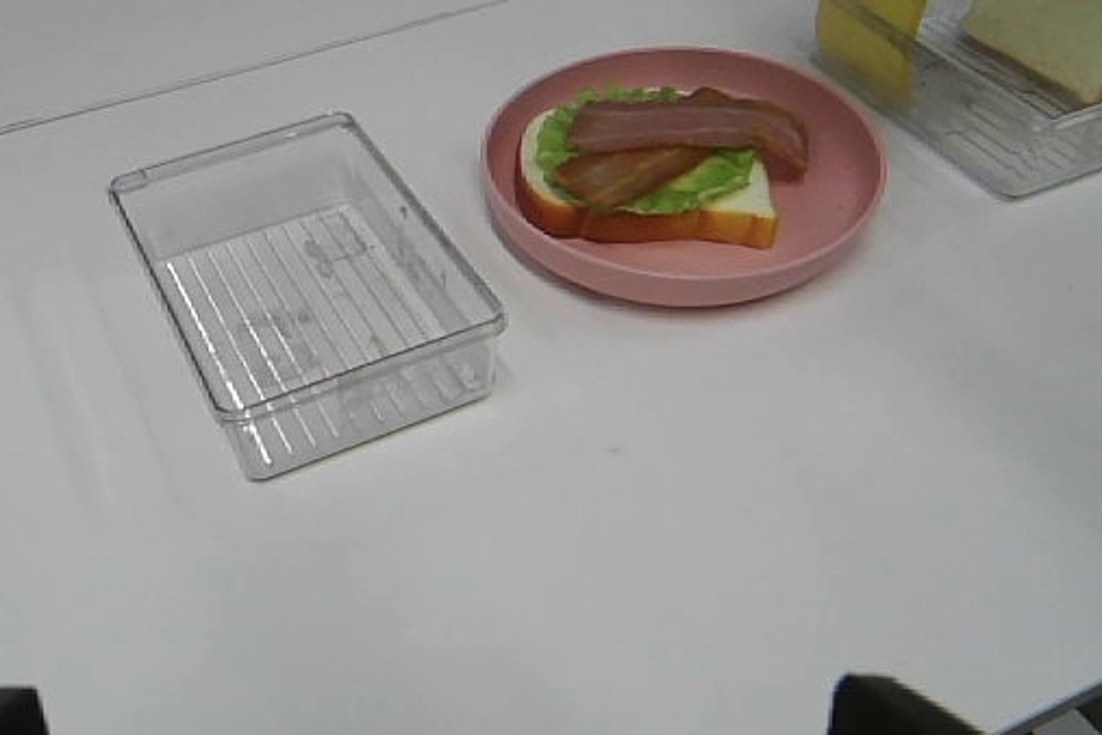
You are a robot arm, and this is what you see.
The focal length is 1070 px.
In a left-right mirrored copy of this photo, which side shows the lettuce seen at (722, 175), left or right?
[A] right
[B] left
B
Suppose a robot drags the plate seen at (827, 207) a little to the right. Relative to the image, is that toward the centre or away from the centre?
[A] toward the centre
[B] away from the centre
B
